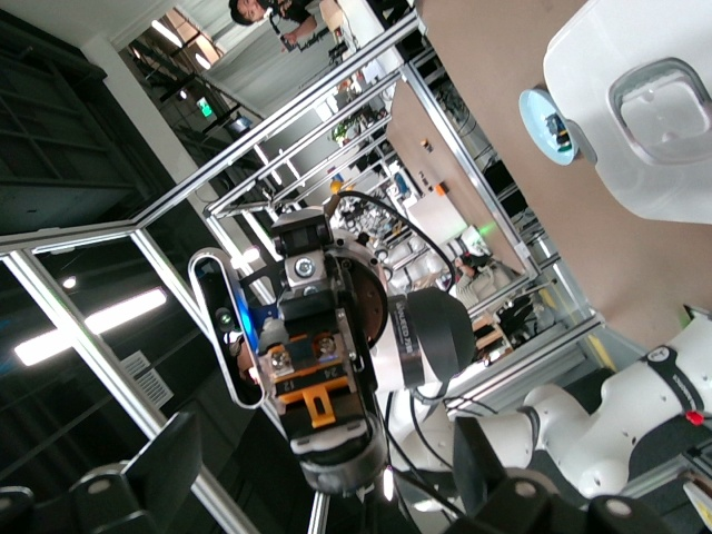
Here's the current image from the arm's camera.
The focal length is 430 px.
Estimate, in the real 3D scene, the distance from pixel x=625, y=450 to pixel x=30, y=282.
50 inches

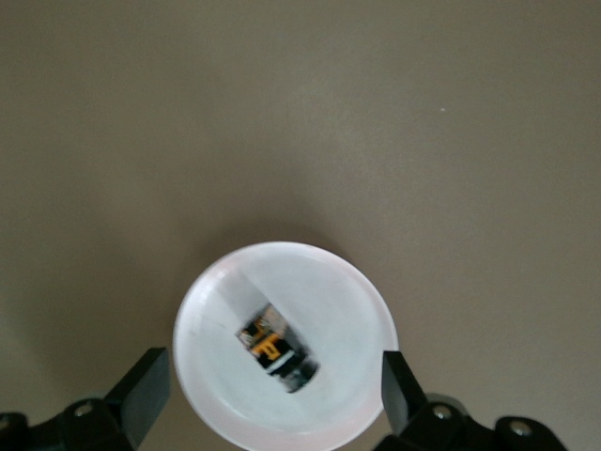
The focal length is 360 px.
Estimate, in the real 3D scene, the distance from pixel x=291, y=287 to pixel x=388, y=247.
3 inches

